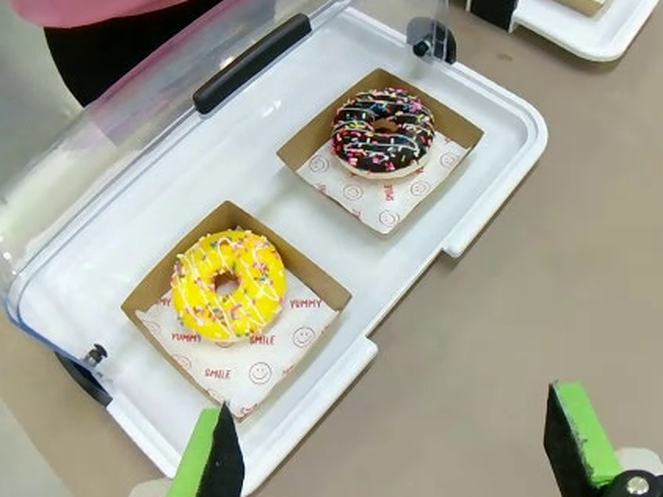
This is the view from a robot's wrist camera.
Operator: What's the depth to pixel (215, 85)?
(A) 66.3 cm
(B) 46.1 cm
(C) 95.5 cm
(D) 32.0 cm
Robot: D
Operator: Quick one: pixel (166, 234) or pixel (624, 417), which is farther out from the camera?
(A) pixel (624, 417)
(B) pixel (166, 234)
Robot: B
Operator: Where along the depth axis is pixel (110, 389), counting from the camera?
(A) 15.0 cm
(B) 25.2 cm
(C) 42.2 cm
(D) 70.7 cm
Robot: C
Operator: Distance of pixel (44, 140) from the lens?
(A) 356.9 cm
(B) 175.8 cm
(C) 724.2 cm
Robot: B
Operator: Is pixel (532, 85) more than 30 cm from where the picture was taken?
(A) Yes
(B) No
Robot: A
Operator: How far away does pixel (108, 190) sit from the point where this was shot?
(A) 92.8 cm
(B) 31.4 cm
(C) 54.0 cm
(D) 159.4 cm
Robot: B
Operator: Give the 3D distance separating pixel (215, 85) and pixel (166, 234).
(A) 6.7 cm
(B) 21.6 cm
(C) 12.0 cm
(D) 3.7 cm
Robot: B
